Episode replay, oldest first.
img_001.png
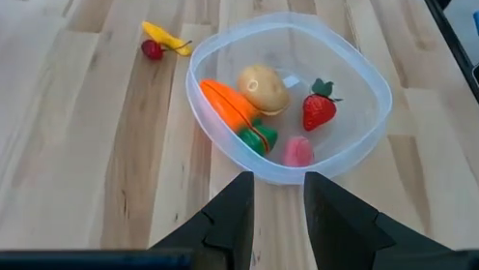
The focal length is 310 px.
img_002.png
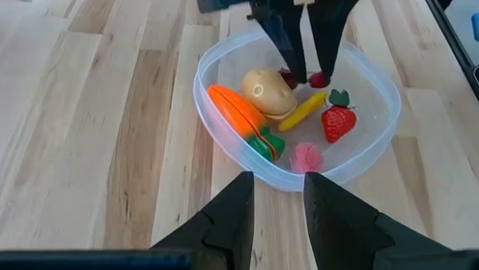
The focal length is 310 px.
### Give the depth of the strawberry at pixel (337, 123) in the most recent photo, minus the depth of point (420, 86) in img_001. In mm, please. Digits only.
-72

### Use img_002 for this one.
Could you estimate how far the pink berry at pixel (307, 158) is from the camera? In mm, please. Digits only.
274

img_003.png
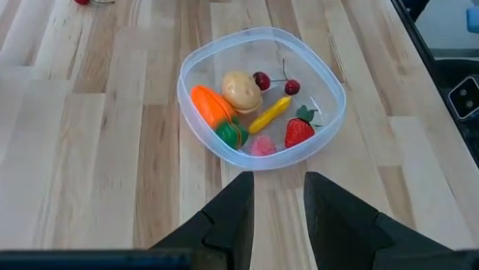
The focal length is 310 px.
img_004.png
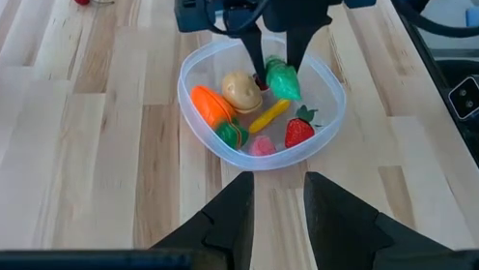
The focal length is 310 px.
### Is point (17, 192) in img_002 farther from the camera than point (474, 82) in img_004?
No.

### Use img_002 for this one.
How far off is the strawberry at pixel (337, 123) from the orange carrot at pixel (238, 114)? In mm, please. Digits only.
96

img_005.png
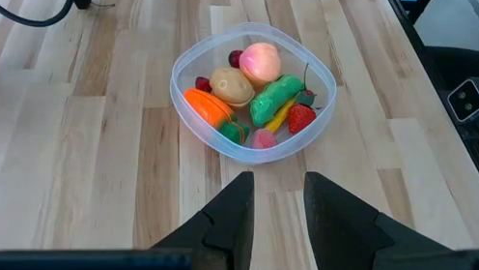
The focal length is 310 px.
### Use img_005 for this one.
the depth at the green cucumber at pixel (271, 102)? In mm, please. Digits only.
349

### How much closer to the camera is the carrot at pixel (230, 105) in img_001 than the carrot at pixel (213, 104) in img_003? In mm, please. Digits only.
65

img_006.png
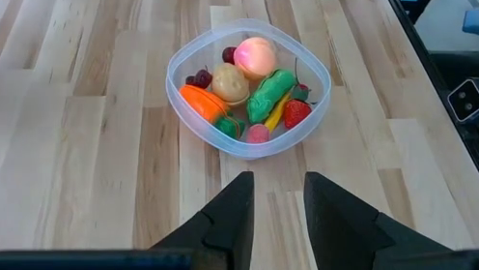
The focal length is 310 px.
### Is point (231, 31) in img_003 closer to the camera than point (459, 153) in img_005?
No.

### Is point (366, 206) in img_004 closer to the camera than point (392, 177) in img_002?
Yes.

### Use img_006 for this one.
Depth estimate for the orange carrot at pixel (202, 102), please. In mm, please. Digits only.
345

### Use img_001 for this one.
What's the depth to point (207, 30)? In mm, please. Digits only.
381

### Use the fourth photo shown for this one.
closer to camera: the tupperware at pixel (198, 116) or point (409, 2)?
tupperware at pixel (198, 116)

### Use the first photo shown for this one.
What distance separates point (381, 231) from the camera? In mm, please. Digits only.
64

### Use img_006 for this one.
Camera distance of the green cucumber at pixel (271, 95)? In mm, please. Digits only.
358

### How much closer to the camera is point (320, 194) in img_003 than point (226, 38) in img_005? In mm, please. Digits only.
356

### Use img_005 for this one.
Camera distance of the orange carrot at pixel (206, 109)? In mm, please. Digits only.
341

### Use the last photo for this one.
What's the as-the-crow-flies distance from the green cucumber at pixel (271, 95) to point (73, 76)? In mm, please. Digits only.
249

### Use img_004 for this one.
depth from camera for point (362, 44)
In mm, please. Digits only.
479

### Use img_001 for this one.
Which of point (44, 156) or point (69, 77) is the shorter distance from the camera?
point (44, 156)

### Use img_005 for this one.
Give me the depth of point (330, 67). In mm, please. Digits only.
450

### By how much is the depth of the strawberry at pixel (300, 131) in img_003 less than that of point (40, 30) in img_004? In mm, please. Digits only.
87

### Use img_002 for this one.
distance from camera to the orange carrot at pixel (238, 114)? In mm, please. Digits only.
274

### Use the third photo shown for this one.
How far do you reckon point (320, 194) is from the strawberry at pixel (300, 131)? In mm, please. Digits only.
266

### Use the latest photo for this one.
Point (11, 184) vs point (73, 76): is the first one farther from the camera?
No.

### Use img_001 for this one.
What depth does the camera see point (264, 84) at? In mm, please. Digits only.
285

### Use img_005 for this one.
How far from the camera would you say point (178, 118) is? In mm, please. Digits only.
380

